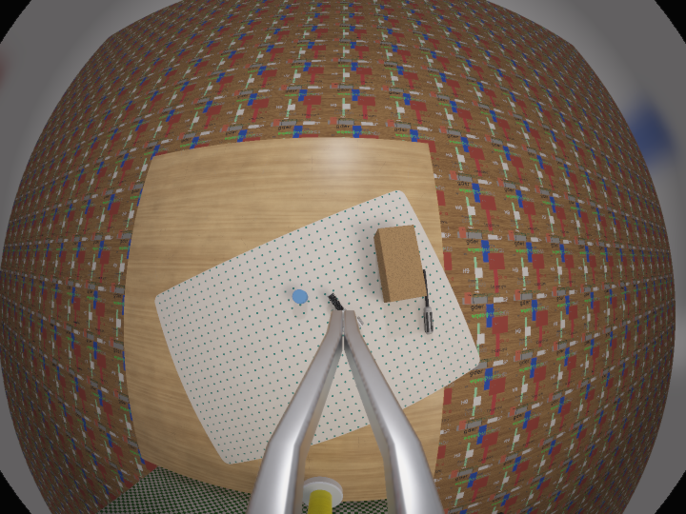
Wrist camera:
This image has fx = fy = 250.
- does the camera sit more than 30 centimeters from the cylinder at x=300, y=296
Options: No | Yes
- Yes
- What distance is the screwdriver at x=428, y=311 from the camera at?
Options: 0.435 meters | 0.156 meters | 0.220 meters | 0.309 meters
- 0.435 meters
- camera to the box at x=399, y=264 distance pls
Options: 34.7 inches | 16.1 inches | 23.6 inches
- 16.1 inches
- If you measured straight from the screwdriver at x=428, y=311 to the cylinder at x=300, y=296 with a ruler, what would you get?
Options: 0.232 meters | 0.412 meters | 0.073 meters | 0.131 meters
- 0.232 meters
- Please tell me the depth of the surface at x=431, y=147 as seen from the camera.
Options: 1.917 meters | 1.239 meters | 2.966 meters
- 1.239 meters
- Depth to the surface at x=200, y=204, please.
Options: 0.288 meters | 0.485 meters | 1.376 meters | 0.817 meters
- 0.485 meters
